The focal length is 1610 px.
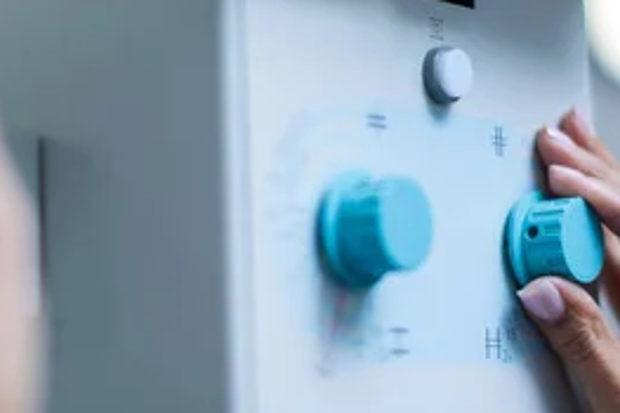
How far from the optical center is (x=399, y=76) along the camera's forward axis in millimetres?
565

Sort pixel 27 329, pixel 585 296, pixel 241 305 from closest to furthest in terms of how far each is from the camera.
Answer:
pixel 27 329 → pixel 241 305 → pixel 585 296

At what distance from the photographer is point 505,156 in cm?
61

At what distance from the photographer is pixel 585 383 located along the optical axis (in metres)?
0.63

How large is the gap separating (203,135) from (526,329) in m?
0.17

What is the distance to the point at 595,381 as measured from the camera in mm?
626

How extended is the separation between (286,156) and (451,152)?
0.09m

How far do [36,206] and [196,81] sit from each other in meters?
0.08

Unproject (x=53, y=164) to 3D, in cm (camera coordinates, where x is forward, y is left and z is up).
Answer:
(54, 9, 1)

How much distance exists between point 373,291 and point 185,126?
89mm

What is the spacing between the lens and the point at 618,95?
3.97 ft

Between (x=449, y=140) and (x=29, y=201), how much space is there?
153 millimetres

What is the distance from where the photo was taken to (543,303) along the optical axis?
0.60 metres

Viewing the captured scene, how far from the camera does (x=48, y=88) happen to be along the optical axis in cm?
54

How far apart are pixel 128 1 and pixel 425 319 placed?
0.50ft

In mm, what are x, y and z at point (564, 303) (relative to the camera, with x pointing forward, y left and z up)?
(604, -95, -36)

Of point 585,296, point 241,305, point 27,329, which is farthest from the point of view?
point 585,296

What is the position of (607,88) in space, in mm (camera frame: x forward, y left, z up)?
(1201, -223, 88)

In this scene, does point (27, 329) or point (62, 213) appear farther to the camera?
point (62, 213)

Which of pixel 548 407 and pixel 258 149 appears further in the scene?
pixel 548 407

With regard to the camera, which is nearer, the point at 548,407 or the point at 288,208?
the point at 288,208

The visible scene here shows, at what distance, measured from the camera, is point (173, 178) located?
506 mm

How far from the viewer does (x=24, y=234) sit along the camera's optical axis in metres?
0.41
